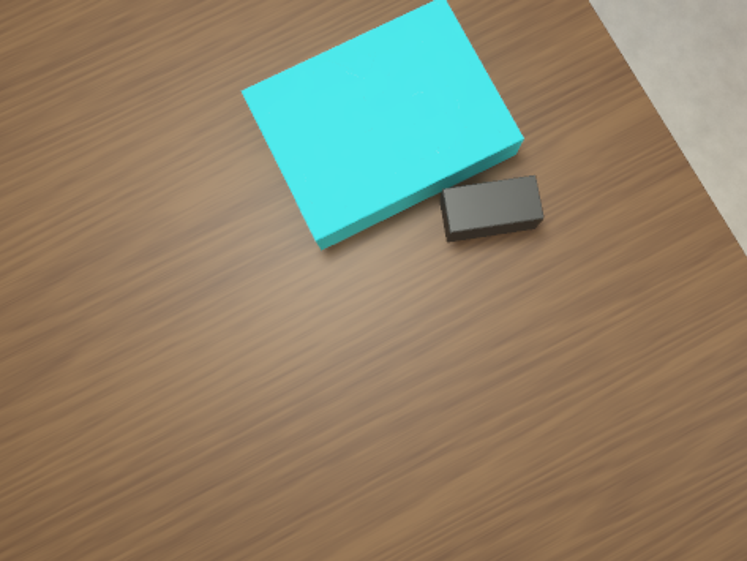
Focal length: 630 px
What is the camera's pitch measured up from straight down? 10 degrees
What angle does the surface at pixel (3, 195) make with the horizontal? 0 degrees
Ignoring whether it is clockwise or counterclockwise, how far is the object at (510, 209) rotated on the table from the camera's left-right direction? 9 degrees
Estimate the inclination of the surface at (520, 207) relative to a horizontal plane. 0 degrees
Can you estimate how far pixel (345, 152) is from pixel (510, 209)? 13 cm
